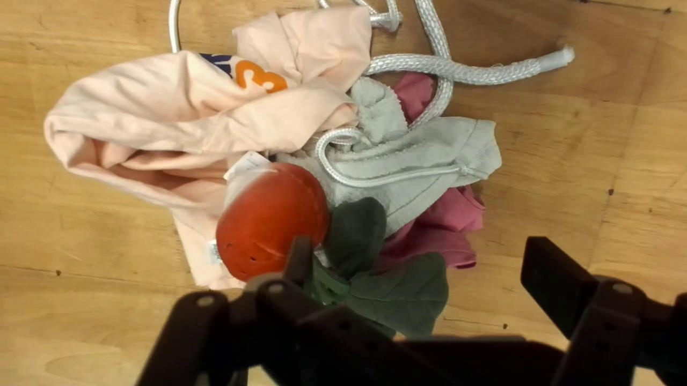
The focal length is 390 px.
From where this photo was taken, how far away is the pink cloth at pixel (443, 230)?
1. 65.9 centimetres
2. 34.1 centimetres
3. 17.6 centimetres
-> 2
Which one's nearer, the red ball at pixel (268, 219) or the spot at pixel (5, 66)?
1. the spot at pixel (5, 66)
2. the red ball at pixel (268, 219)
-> 2
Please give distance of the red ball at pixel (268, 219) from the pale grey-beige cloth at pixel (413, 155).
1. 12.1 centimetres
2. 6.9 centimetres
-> 1
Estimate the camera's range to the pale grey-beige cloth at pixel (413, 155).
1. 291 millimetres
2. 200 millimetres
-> 1
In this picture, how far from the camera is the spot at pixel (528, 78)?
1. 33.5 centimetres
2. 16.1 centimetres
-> 1
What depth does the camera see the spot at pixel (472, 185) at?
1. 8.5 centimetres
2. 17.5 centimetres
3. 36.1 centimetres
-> 3
